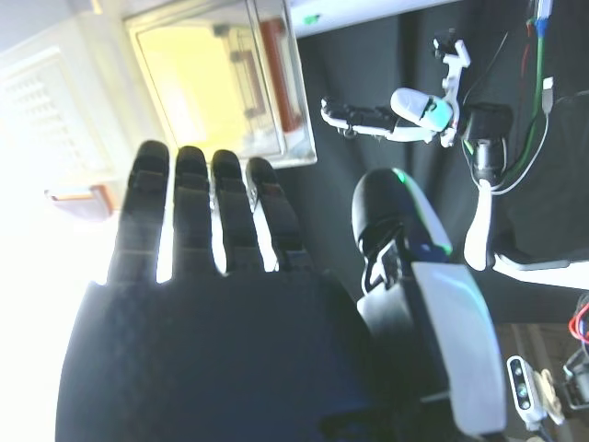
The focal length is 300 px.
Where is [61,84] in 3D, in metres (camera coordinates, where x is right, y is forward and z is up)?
(-0.144, 0.170, 0.094)

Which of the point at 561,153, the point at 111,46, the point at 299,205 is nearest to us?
the point at 111,46

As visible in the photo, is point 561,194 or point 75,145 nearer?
point 75,145

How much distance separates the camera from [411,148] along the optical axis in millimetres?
785

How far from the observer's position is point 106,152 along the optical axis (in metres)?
0.19

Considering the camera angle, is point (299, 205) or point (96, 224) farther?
point (299, 205)

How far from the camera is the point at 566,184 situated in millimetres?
704

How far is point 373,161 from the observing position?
2.724ft

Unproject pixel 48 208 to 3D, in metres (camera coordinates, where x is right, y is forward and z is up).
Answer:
(-0.207, 0.235, 0.024)

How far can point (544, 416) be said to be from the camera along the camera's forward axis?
303 mm

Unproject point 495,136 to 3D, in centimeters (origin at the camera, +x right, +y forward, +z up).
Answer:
(30.2, 43.0, 15.2)

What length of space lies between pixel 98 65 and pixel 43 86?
5.0 cm

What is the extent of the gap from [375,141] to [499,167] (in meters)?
0.39

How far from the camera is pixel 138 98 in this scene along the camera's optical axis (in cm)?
17.8

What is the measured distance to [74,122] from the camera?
7.20 inches

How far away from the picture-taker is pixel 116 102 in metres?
0.17

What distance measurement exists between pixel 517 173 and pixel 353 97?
1.449ft

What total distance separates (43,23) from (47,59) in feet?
0.06

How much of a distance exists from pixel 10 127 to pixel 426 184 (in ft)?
2.79

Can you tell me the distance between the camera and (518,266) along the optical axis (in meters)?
0.50

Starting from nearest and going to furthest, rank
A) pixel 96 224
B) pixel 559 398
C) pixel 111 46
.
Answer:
pixel 111 46
pixel 96 224
pixel 559 398

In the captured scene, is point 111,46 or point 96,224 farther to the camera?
point 96,224

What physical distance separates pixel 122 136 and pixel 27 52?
74 millimetres
